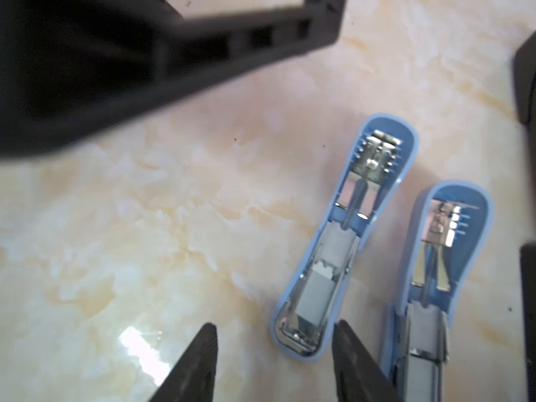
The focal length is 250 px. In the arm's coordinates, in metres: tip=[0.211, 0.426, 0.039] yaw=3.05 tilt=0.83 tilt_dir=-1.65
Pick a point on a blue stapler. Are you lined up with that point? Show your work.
Blue stapler: pixel (385, 147)
Going straight down, the gripper lands at: (272, 325)
Gap right in the image ≈ 0.053 m
Gap up in the image ≈ 0.073 m
Image right, in the arm's axes = (cos(yaw), sin(yaw)) = (cos(3.05), sin(3.05)) = (-0.996, 0.091)
Image up, in the arm's axes = (-sin(yaw), cos(yaw)) = (-0.091, -0.996)
Move = gap right · image right + gap up · image up = 0.053 · (-0.996, 0.091) + 0.073 · (-0.091, -0.996) = (-0.059, -0.068) m
Target = tip + move = (0.211, 0.426) + (-0.059, -0.068) = (0.152, 0.358) m
Length of the move = √((-0.059)² + (-0.068)²) = 0.090 m
Lined up (within 0.02 m)? 0.090 ≥ 0.02, so no
